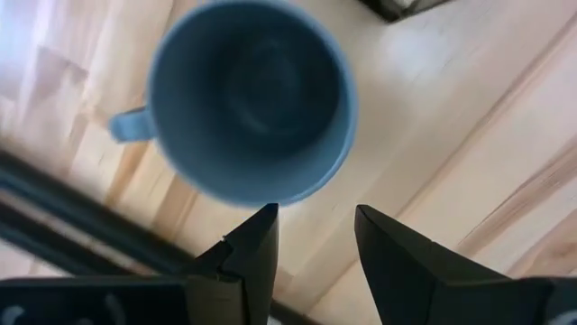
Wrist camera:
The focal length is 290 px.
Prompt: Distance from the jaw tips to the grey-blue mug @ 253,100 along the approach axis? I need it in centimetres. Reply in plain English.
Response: Projected onto the approach axis, the distance from the fingertips to the grey-blue mug @ 253,100 comes to 10.0cm.

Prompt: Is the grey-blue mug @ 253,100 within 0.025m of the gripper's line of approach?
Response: No

